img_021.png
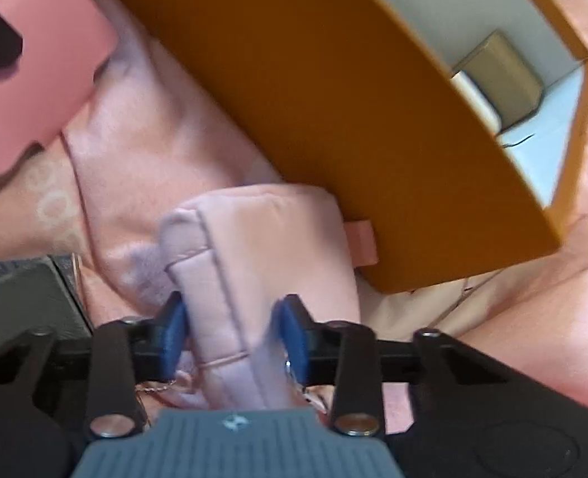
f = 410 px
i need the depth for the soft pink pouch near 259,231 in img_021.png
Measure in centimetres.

13.3

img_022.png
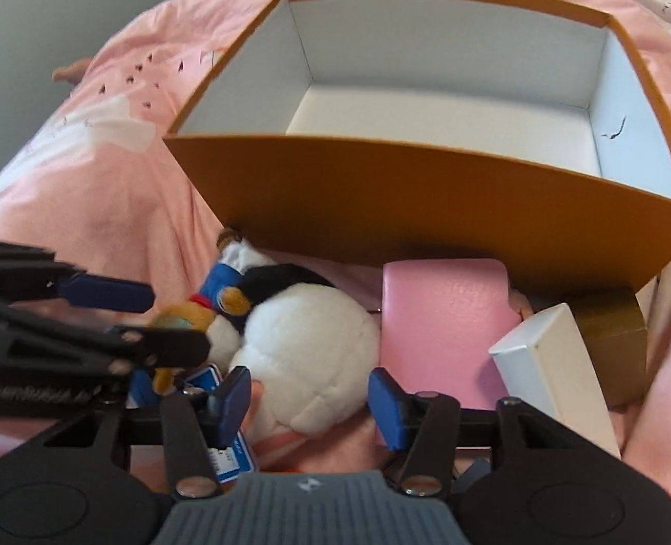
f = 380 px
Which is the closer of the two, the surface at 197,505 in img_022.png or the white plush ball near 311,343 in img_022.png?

surface at 197,505 in img_022.png

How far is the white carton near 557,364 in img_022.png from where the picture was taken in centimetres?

14.0

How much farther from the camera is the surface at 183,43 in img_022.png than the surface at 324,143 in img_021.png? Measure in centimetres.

25.6

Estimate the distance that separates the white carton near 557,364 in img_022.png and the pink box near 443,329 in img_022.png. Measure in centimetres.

6.2

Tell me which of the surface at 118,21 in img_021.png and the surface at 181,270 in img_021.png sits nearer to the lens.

surface at 181,270 in img_021.png

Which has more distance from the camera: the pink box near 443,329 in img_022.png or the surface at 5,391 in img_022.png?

pink box near 443,329 in img_022.png

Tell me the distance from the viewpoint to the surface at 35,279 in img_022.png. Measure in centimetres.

14.0

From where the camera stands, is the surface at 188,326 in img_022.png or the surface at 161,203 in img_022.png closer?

surface at 188,326 in img_022.png

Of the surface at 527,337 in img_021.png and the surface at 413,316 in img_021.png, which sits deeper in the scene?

surface at 413,316 in img_021.png

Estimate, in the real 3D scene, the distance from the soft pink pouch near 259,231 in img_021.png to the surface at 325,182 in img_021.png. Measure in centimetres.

7.4

